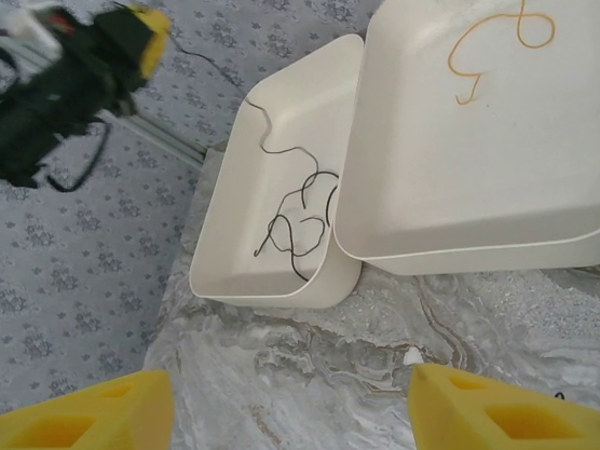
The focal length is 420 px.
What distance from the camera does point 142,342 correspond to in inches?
31.73

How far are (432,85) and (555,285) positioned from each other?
28.3 centimetres

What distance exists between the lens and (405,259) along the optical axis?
1.201 ft

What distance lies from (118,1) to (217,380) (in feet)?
1.876

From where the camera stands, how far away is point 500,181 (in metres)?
0.408

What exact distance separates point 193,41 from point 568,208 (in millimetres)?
572

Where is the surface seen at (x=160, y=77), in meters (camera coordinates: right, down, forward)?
(-0.254, -0.269, 0.756)

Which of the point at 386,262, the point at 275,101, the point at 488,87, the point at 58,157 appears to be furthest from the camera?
the point at 58,157

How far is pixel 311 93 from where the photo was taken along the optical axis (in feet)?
2.198

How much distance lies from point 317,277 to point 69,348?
0.531 m

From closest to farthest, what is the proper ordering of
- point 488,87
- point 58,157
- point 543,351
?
point 543,351, point 488,87, point 58,157

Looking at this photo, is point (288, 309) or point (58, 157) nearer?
point (288, 309)

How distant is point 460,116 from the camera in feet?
1.544

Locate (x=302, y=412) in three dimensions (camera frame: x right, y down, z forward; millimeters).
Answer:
(3, 206, 459)

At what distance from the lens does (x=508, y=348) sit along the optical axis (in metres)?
0.346

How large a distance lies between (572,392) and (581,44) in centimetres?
31.6

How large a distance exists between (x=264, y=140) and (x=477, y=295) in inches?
17.62

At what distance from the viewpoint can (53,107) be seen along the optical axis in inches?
13.50

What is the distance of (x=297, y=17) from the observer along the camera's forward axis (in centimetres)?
59.4

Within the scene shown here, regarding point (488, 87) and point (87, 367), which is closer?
point (488, 87)

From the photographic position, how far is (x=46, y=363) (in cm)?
68.0

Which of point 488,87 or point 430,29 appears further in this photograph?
point 430,29

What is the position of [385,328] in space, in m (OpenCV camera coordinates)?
(0.087, 0.106, 0.431)
